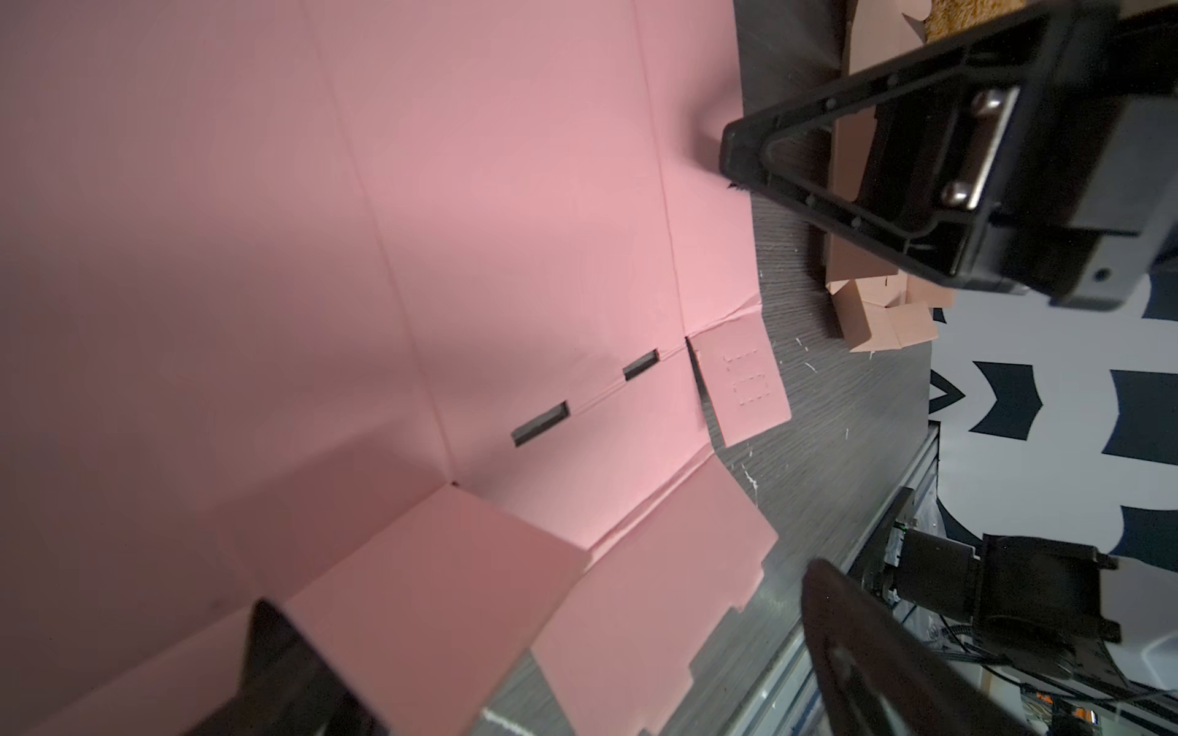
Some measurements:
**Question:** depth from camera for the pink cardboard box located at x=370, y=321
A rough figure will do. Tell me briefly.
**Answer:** I'd say 85 mm.

